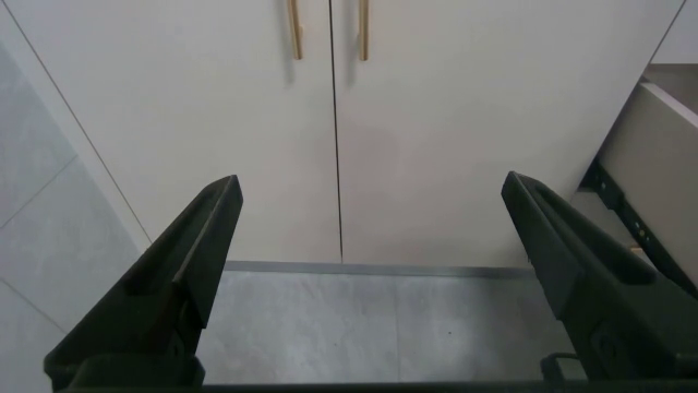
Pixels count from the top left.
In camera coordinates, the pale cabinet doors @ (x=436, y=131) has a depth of 0.532 meters.
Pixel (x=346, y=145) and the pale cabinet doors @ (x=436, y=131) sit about 0.138 meters from each other.
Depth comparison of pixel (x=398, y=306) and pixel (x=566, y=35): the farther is pixel (x=398, y=306).
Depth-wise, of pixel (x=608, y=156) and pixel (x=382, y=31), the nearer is pixel (x=382, y=31).
